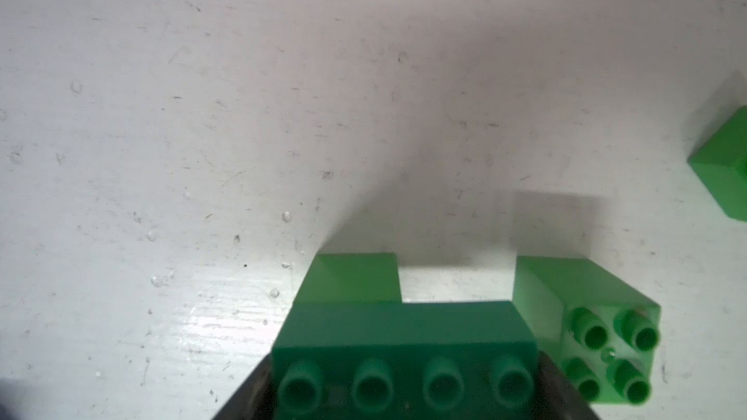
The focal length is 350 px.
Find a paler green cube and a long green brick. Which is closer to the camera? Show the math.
Paler green cube: at (353, 278), depth ≈ 11.5 cm
Long green brick: at (395, 329), depth ≈ 8.6 cm
Comparison: 8.6 < 11.5
Closer: long green brick
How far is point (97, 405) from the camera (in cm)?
13.6
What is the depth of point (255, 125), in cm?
12.8
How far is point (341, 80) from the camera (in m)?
0.129
